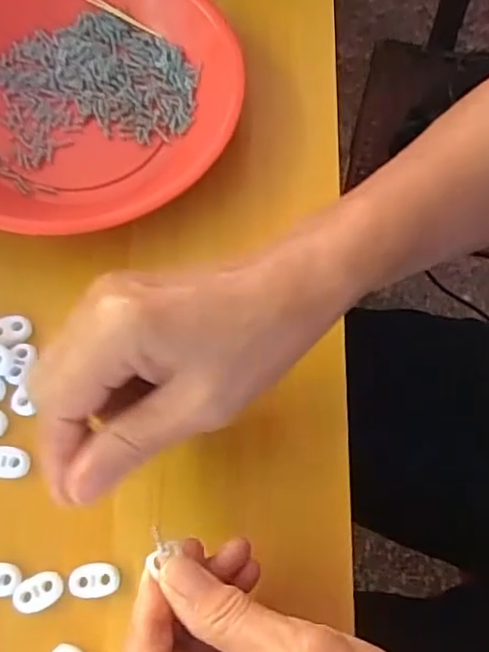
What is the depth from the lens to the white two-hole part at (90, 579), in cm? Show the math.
Opposite edges: (67, 581), (120, 581)
Real span parallel to the image plane ~ 2.5 cm
Apparent span = 120 - 67 = 53 px
Focal length ~ 620 px
Depth = focal length * real span / apparent span = 620 * 2.5 / 53 = 29.2 cm
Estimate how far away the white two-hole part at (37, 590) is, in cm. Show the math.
Opposite edges: (12, 604), (63, 581)
Real span parallel to the image plane ~ 2.6 cm
Apparent span = sqrt((63 - 12)**2 + (604 - 581)**2) = 56 px
Depth = focal length * real span / apparent span = 620 * 2.6 / 56 = 28.8 cm
